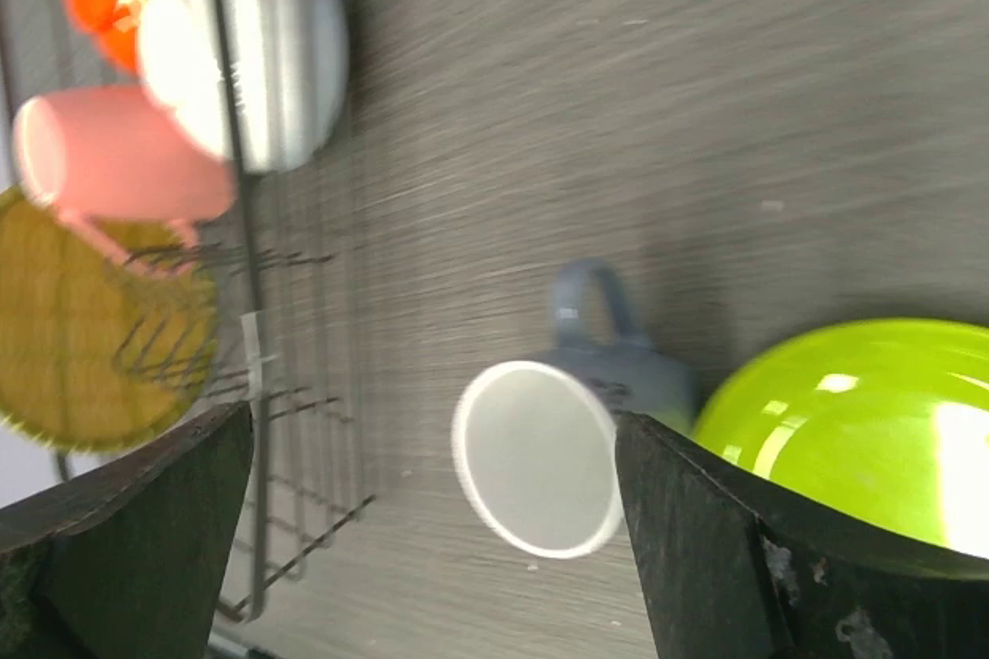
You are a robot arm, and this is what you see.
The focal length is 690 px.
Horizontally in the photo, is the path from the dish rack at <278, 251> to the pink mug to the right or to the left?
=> left
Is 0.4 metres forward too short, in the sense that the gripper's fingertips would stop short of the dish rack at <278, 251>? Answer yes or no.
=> no
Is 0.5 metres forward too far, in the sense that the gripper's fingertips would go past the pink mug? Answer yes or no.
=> yes
